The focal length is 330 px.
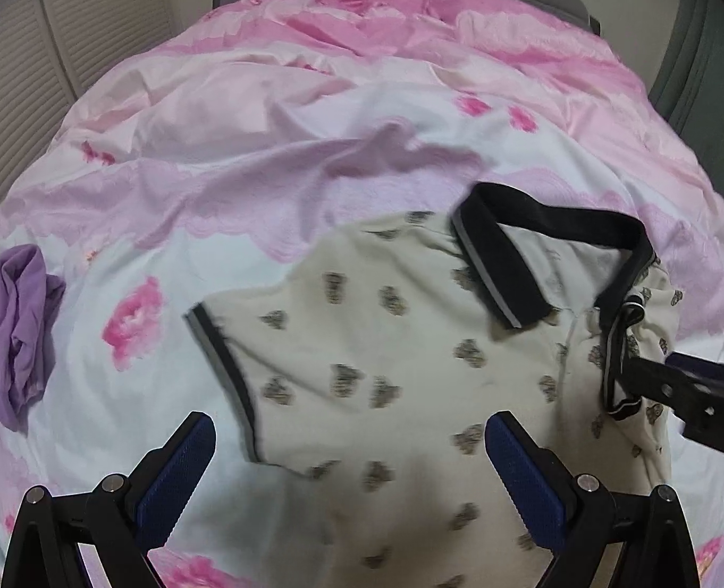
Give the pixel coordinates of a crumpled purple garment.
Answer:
(11, 333)

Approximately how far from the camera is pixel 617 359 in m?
0.20

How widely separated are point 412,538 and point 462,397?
0.326 feet

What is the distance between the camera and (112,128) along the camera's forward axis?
35.2 cm

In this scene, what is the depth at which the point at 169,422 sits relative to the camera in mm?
193

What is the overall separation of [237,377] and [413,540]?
16.2 centimetres

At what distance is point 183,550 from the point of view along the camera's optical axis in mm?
164

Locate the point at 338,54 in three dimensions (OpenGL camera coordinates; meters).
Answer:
(-0.034, 0.396, -0.432)

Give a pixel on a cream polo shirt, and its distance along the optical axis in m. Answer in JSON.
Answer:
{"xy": [380, 386], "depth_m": 0.197}

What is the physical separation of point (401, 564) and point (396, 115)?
329 millimetres

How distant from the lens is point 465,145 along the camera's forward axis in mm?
244

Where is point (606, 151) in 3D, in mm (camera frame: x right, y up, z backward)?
(315, 192, -306)

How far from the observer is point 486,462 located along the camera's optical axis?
0.598ft

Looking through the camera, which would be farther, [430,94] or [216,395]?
[430,94]

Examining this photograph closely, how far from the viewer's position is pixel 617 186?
22.3 centimetres

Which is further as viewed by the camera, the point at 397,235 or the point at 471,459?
the point at 397,235

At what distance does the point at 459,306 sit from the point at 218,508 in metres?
0.22

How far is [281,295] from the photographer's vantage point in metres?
0.23

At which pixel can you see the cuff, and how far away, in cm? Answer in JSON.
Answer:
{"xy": [616, 365], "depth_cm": 20.5}

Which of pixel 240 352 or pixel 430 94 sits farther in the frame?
pixel 430 94
